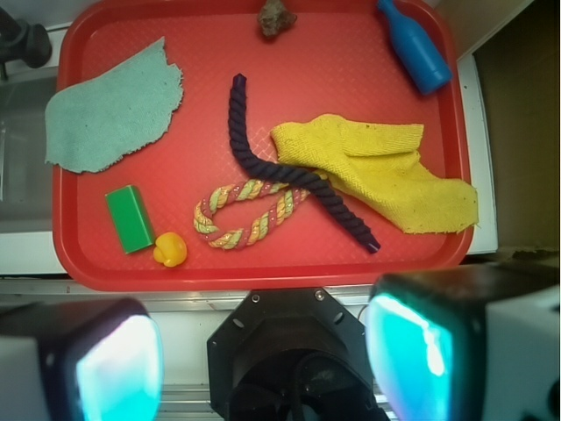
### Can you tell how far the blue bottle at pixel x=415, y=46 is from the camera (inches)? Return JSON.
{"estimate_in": 11.5}

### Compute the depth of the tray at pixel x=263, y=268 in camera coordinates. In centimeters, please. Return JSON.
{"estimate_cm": 29.8}

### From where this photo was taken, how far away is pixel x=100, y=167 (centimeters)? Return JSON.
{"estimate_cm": 29.8}

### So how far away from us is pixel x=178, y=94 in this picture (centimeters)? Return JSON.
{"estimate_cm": 30.5}

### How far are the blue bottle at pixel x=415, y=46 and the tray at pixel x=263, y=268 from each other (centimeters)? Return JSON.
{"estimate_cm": 28.6}

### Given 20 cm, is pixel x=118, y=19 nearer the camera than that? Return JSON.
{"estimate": false}

